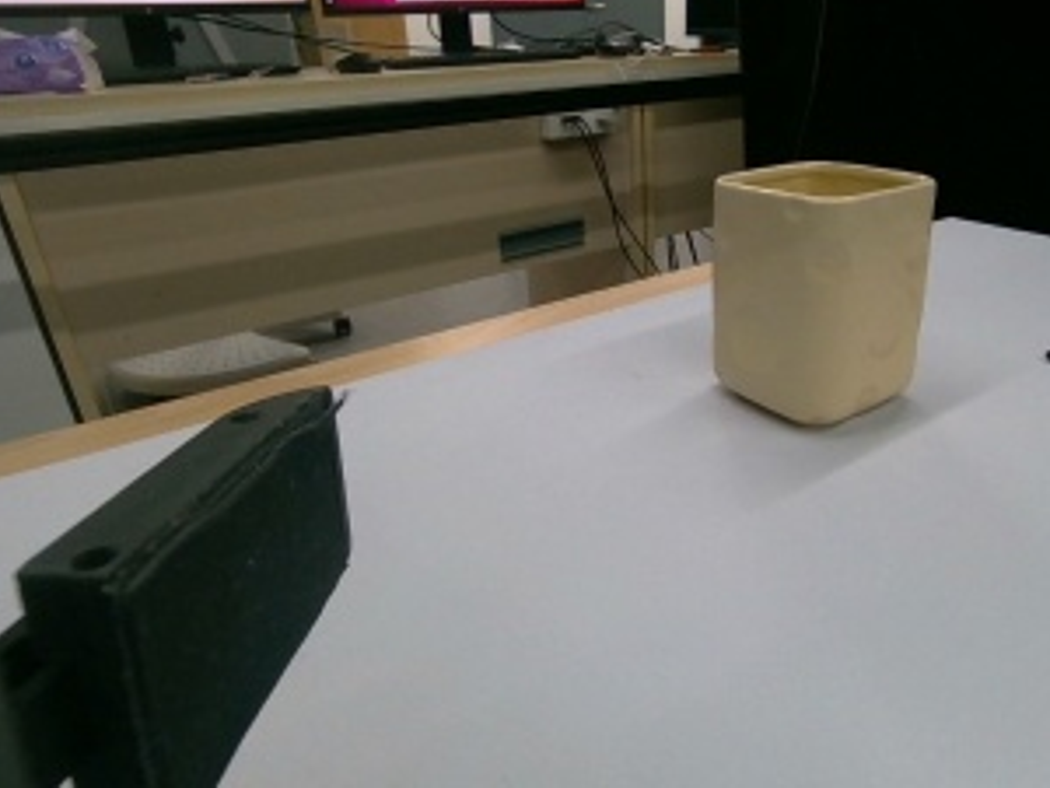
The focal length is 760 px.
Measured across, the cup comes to 9.5 cm.
